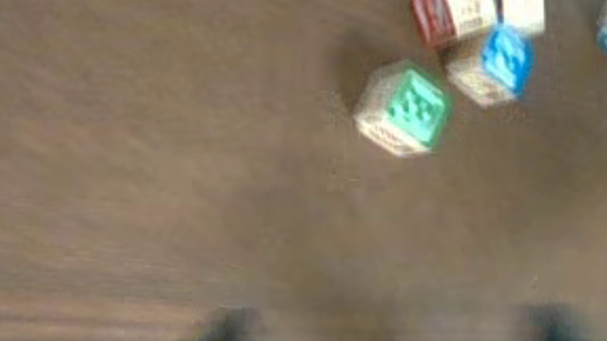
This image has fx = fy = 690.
how far apart point (565,49) and point (230,304)
Measure in mm. Roughly is fine. Answer: 256 millimeters
is point (95,310) behind point (433,331) depth-wise
Yes or no? Answer: No
what depth is point (468,163) at
Measure in mm. Roughly is fine. Answer: 373 millimeters
Which sits further from the lens, point (230,304) or point (565,49)? Answer: Point (565,49)
Does point (281,230) fall at a range of less than 100 millimeters from the camera? Yes or no? Answer: No
